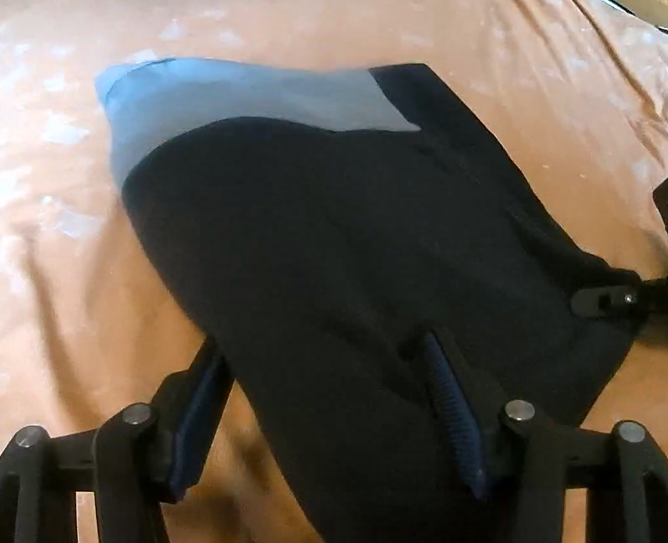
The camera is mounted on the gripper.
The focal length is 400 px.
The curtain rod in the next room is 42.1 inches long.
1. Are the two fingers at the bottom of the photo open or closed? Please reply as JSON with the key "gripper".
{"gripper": "open"}
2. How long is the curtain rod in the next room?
The curtain rod in the next room is 42.1 inches long.
3. Compute the depth of point (255, 454) in camera coordinates. Tell me briefly.
Depth: 5.9 inches.
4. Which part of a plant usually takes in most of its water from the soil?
The roots take in most of a plant's water from the soil.
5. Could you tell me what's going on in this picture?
A black piece of fabric with a grey-blue band lies on a wrinkled orange sheet, with a black gripper's two fingers in the foreground and part of another black device touching the fabric at the right.
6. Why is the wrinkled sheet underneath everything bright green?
It's orange, not green.
7. Please determine how far apart point (600, 405) and point (255, 454) are. Tell me briefly.
7.3 inches
8. Let me know the depth of the garment near (348, 256). Tell me briefly.
Somewhere near 7.2 inches.
